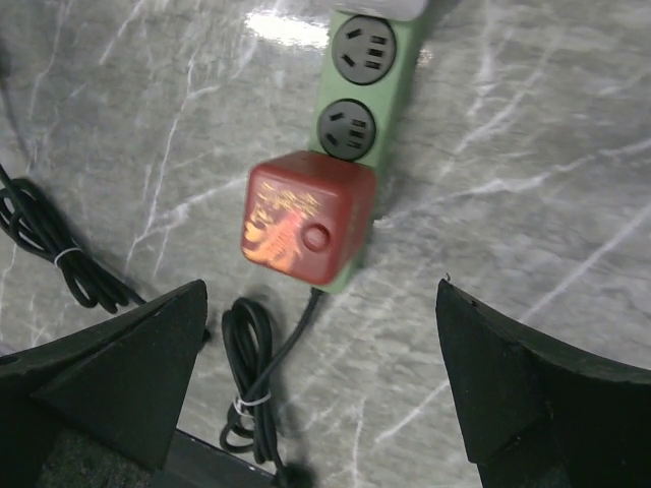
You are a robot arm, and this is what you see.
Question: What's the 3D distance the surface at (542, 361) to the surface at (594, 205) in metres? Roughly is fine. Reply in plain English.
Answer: About 0.20 metres.

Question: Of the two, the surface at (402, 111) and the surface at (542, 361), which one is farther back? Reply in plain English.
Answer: The surface at (402, 111) lies farther out.

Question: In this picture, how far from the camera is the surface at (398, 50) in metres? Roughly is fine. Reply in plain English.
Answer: That's 0.22 metres.

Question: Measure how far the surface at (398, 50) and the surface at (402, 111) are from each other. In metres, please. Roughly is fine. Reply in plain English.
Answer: Approximately 0.04 metres.

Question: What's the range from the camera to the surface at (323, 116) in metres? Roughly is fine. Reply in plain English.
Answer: The depth is 0.24 metres.

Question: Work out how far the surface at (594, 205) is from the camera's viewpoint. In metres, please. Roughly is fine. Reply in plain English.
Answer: 0.24 metres from the camera.

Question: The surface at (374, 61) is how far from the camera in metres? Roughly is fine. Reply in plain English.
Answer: Roughly 0.22 metres from the viewpoint.

